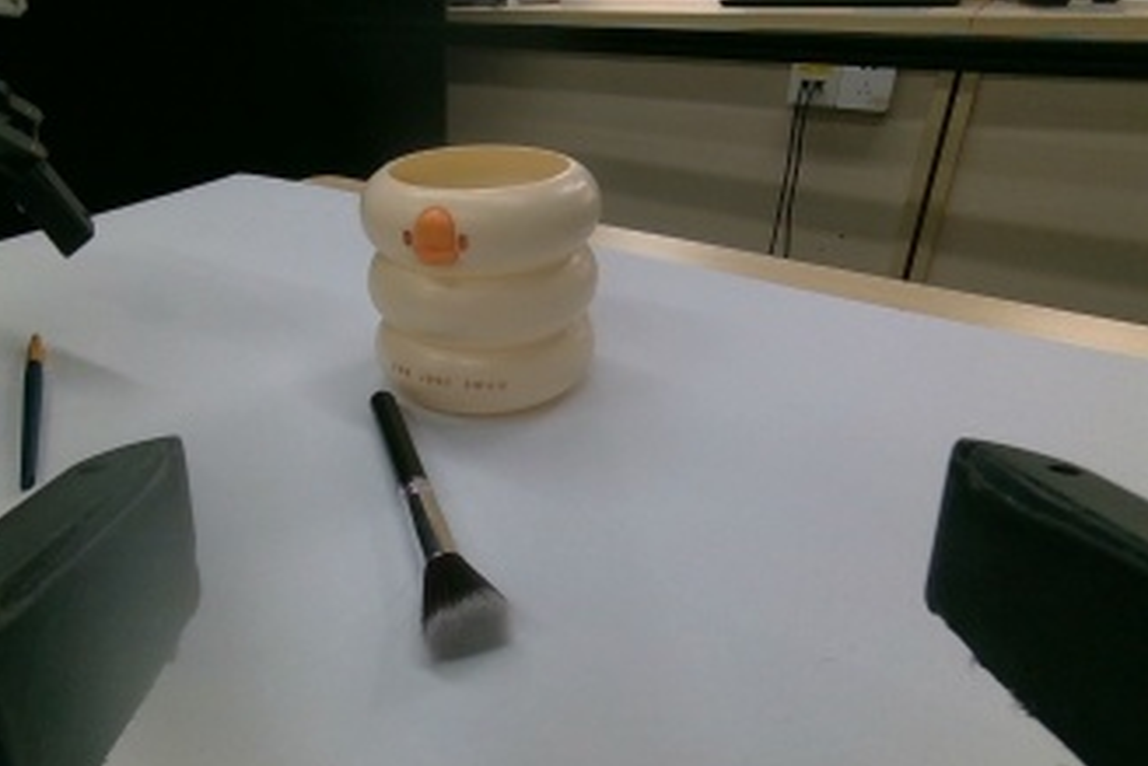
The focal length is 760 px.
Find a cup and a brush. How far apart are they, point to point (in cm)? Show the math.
Cup: at (481, 285), depth: about 30.0 cm
Brush: at (428, 519), depth: about 25.8 cm
Offset across the image: about 8.8 cm
Depth offset = 30.0 - 25.8 = 4.2 cm
Straight-line distance = sqrt(offset across the image^2 + depth offset^2) = sqrt(8.8^2 + 4.2^2) = 9.8 cm
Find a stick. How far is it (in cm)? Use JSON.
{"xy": [29, 414], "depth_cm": 34.2}
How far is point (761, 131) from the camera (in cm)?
144.5
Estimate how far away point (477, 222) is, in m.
0.28
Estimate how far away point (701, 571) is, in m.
0.25
